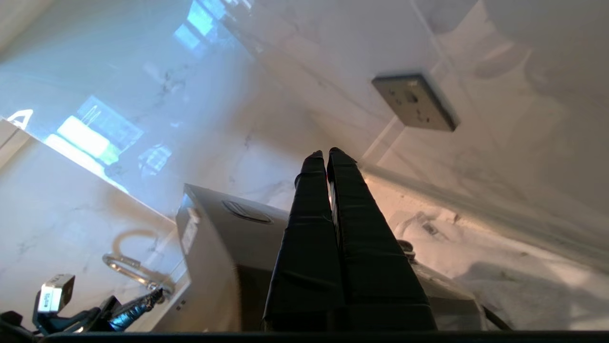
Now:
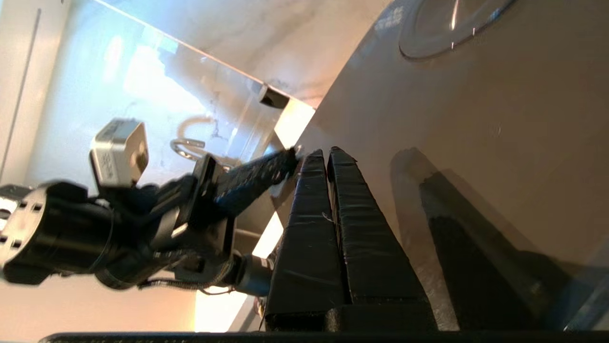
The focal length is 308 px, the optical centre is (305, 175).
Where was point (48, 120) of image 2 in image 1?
out of view
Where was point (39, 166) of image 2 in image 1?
out of view
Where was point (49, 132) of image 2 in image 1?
out of view
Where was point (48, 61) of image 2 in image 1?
out of view
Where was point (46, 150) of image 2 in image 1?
out of view
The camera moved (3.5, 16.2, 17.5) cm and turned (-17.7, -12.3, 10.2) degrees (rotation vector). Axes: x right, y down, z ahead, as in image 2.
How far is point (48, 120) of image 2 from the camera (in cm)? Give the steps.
In image 1: out of view, so can't triangulate
Estimated depth ~ 110.2 cm
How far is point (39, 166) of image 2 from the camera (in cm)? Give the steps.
In image 1: out of view, so can't triangulate
Estimated depth ~ 116.4 cm
